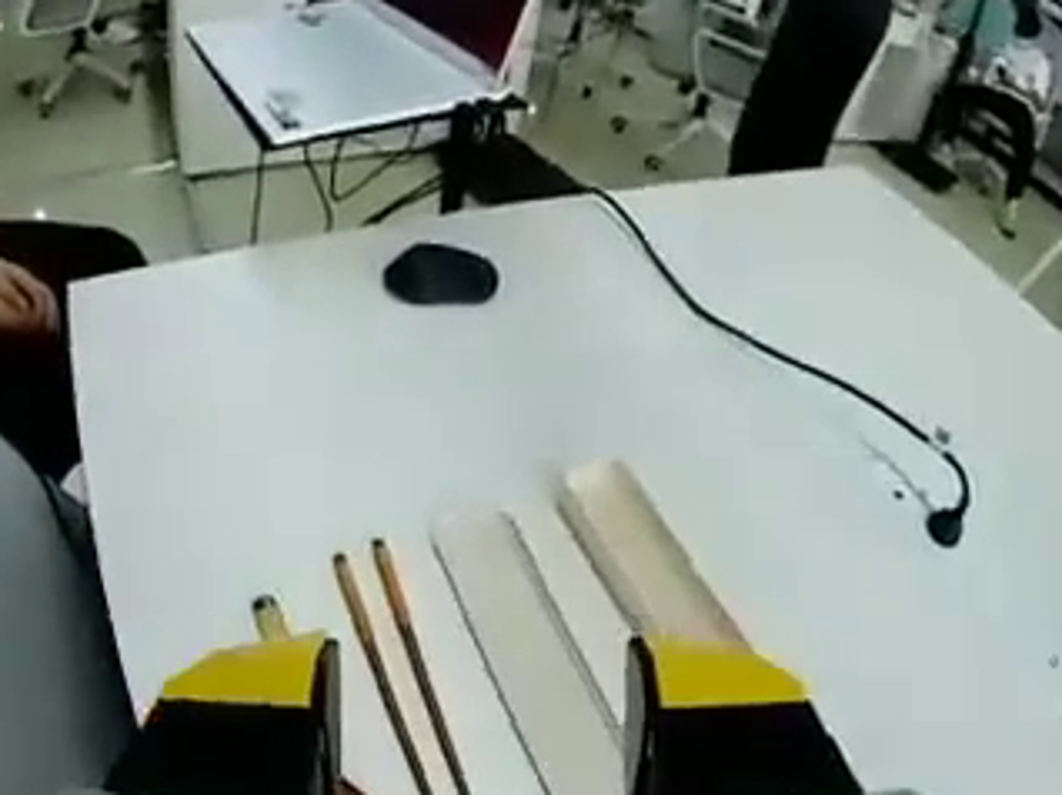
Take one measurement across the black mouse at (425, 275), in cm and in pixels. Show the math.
Real size ≈ 10.2 cm
Edges: (385, 275), (499, 275)
Size in pixels = 499 - 385 = 114 px
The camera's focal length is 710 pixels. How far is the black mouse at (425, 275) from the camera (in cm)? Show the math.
Depth = focal length · real size / size in pixels = 710 · 10.2 / 114 = 63.5 cm
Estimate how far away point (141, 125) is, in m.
2.473
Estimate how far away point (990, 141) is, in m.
3.489
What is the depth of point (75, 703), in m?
0.338
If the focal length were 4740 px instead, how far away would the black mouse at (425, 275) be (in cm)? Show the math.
Depth = focal length · real size / size in pixels = 4740 · 10.2 / 114 = 424.1 cm
